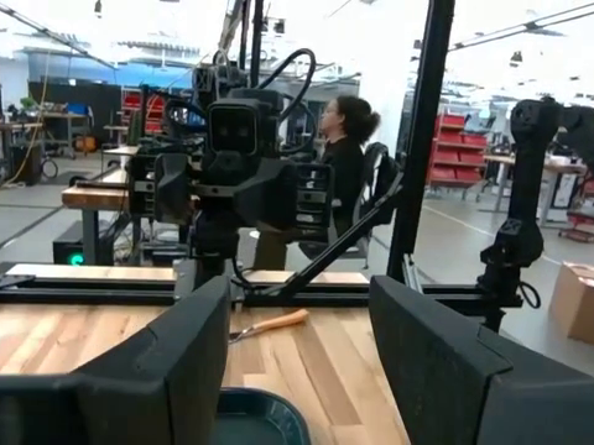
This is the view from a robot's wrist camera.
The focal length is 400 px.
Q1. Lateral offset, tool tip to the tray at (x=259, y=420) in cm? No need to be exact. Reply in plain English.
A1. Looks like 2 cm to the left.

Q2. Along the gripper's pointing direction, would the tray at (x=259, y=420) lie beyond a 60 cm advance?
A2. No.

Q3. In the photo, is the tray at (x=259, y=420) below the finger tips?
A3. Yes.

